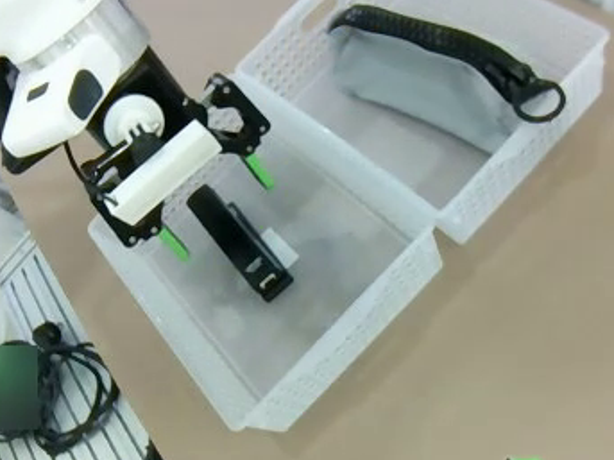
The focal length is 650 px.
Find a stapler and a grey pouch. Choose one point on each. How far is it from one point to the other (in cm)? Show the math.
Stapler: at (238, 244), depth ~ 56.8 cm
Grey pouch: at (434, 93), depth ~ 54.9 cm
Offset across the image ~ 21.6 cm
Depth offset = 56.8 - 54.9 = 1.9 cm
Distance = sqrt(offset across the image**2 + depth offset**2) = sqrt(21.6**2 + 1.9**2) = 21.7 cm
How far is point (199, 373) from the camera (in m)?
0.50
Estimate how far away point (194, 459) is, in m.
0.56
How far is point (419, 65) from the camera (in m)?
0.54
